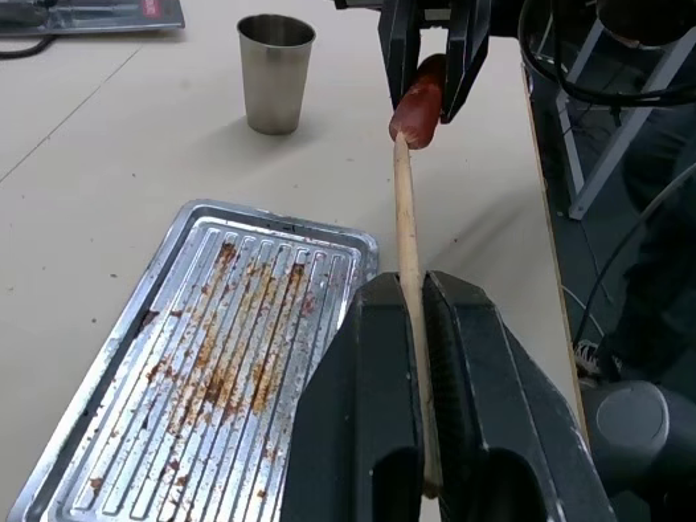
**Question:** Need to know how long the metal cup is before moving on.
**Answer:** 4 inches

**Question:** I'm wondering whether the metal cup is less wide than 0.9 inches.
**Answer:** No

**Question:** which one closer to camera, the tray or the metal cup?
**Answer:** The tray

